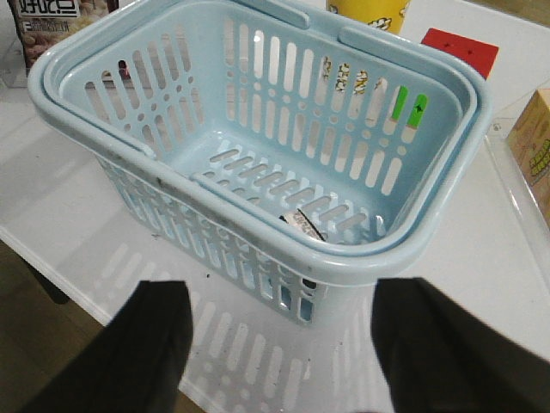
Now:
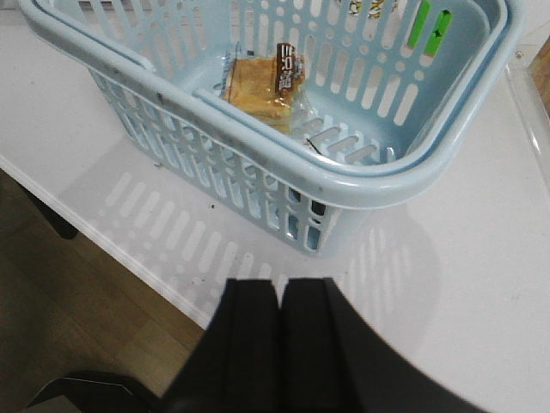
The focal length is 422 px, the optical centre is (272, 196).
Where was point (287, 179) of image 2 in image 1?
[279, 258]
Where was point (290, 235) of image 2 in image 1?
[283, 305]
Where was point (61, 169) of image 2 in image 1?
[60, 240]
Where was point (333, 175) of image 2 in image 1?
[321, 255]
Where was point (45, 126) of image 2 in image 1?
[46, 198]
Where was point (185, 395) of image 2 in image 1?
on the gripper
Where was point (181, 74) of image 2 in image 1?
[179, 148]
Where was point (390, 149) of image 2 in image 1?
[379, 217]
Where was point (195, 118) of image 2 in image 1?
[192, 200]
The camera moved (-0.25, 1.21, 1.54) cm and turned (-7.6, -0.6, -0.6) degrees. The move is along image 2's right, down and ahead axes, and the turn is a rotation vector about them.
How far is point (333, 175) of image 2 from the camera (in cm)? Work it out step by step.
Same point in image 1: (321, 255)
Lens distortion: small
With the camera's turn undone = (321, 255) rotated by (7.6, 0.6, 0.6) degrees = (325, 199)
Shift in y = 199 - 175 = 24 px
Pixels from centre = 199 - 196 = 3 px
Depth = (focal length × move down - pixels from centre × move ahead) / shift = (422 × 1.21 - 3 × 1.54) / 24 = (510.62 - 4.62) / 24 = 506 / 24 = 21.1 cm
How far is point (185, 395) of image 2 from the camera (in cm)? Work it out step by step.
Same point in image 1: it moves with the camera, so can't triangulate
Estimated depth ≈ 7.1 cm
